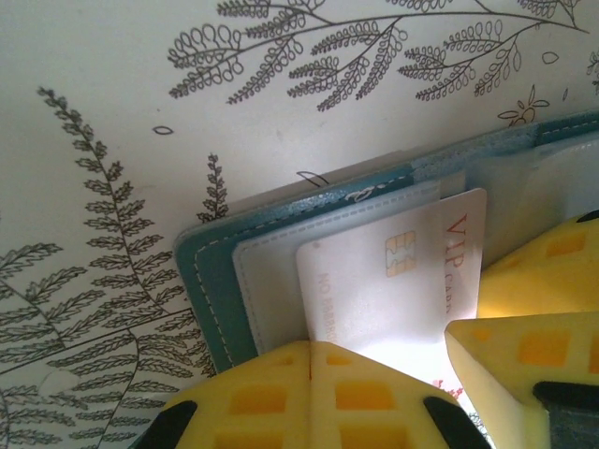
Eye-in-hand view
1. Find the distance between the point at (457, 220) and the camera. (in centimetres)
9.7 cm.
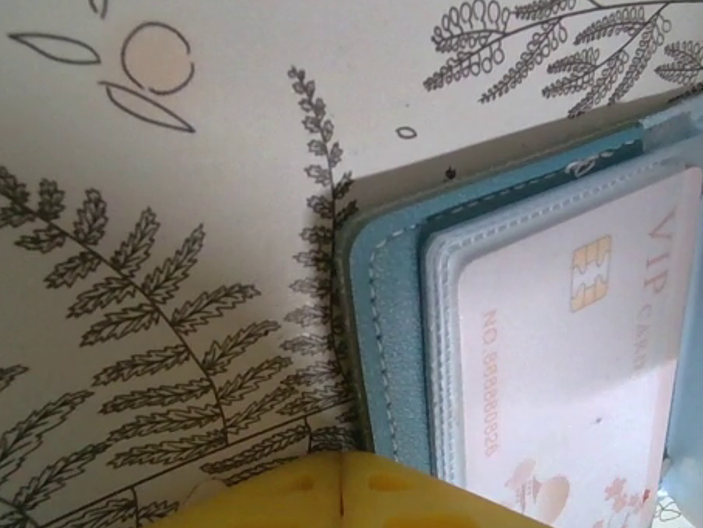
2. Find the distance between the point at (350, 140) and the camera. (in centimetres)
7.7 cm.
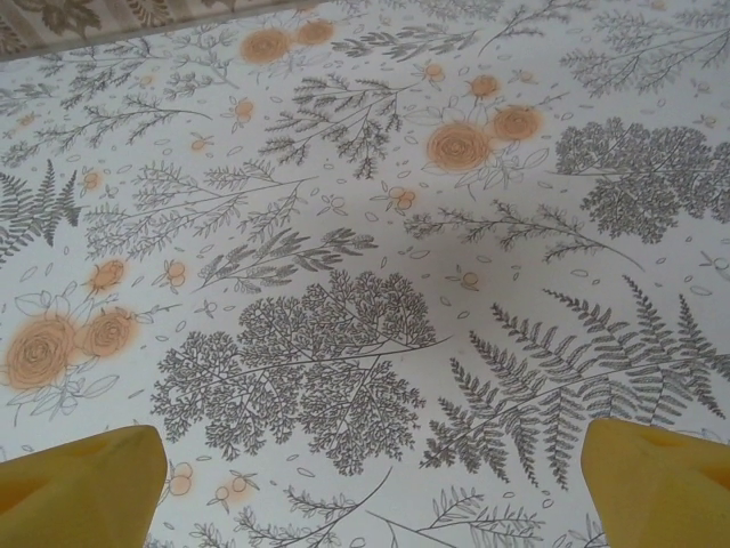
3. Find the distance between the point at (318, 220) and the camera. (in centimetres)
27.4 cm.
